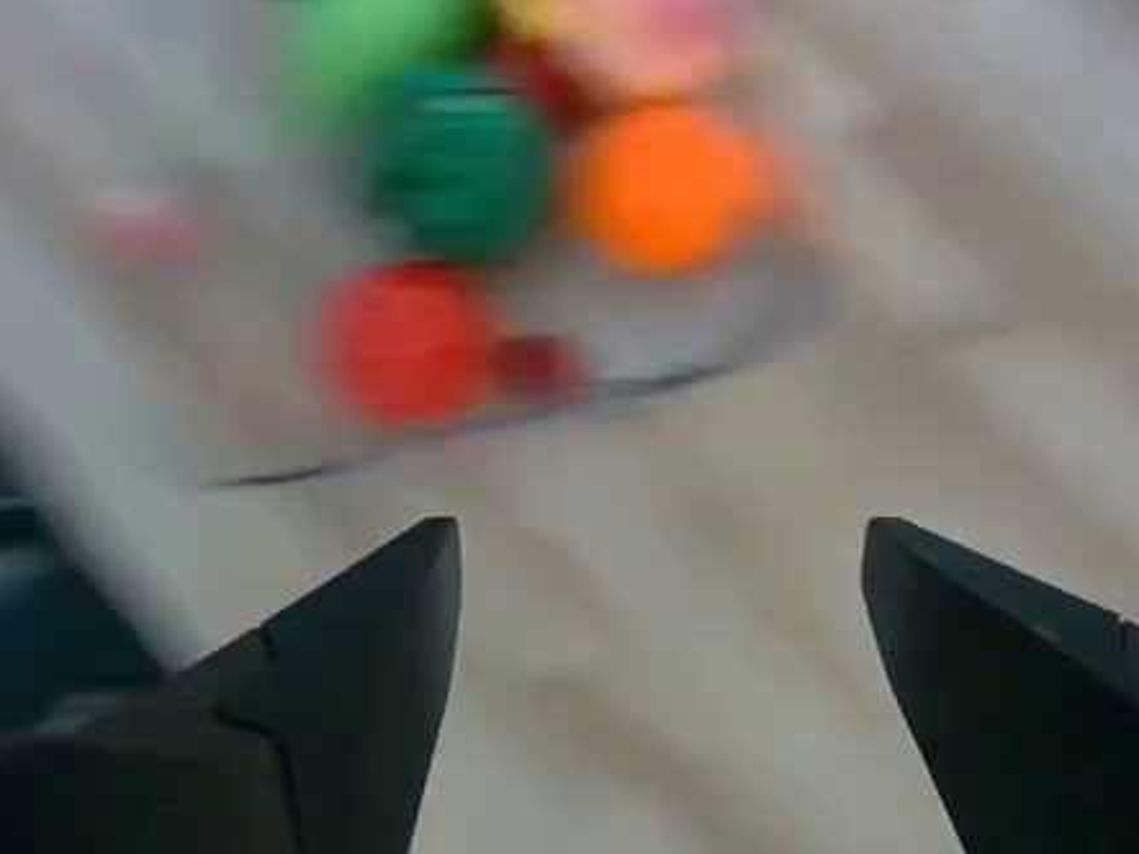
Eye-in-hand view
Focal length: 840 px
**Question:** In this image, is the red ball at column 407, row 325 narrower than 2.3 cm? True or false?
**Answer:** False.

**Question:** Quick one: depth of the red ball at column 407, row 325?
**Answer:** I'd estimate 254 mm.

